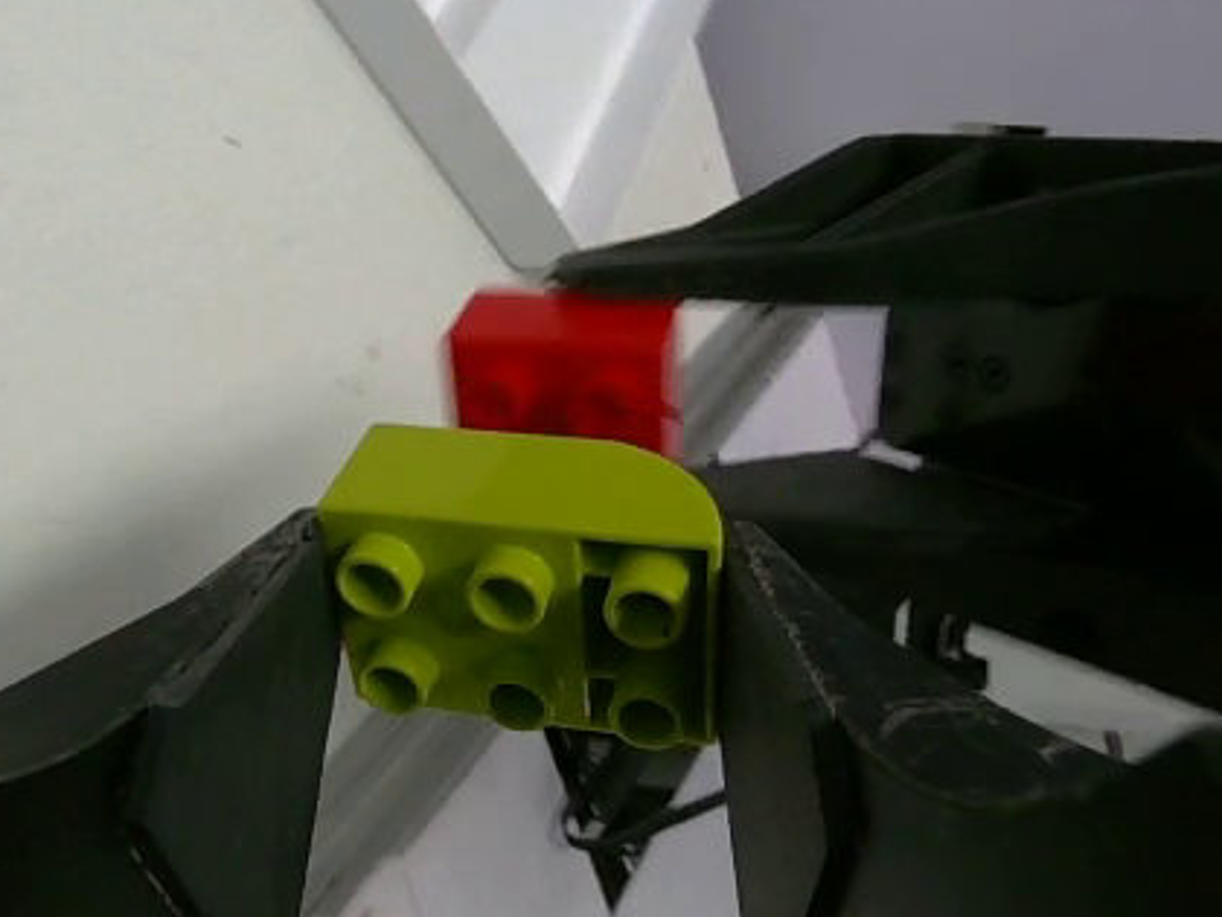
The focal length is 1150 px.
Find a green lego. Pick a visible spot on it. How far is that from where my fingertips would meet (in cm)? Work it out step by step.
Where the fingertips would meet: at (527, 544), depth ≈ 14.9 cm
Green lego: at (522, 577), depth ≈ 12.5 cm
Ahead = object depth − fingertip depth = 12.5 − 14.9 = -2.4 cm
Right of the fingertips ≈ 0.0 cm
Down from the fingertips ≈ 0.1 cm
Distance = √(ahead² + right² + down²) = √((-2.4)² + 0.0² + 0.1²) = 2.4 cm
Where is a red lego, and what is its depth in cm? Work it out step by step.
Location: (542, 362)
Edges: (449, 359), (673, 380)
Size in pixels = √((673 − 449)² + (380 − 359)²) = 225 px
True size ≈ 3.1 cm
Distance = focal length × true size ÷ size in pixels = 1150 × 3.1 ÷ 225 = 15.8 cm
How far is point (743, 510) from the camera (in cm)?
18.0
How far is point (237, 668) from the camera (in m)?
0.09
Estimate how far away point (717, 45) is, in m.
0.69
